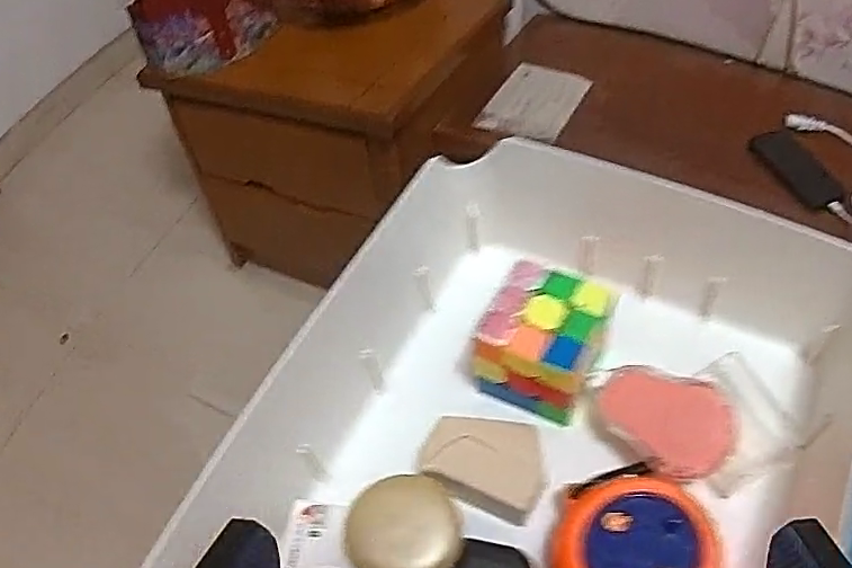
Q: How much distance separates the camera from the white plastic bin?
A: approximately 36.6 cm
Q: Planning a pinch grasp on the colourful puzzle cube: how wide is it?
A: approximately 5.7 cm
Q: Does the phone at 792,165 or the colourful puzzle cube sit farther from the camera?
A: the phone
